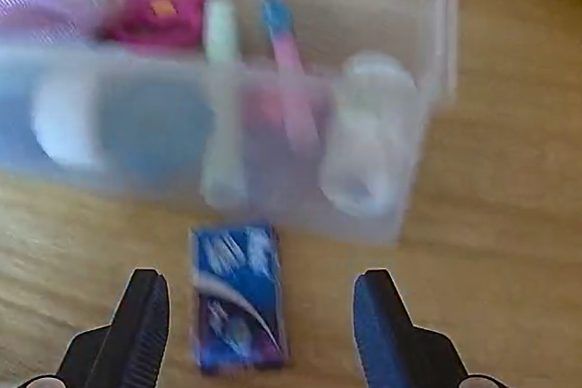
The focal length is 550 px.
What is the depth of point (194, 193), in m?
0.187
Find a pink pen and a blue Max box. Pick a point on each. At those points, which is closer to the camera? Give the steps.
Pink pen: pixel (299, 120), depth ≈ 14.1 cm
Blue Max box: pixel (234, 261), depth ≈ 17.5 cm
Depths: 14.1 < 17.5
Closer to the camera: pink pen
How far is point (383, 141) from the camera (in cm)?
13.8
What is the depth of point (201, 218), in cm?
19.5
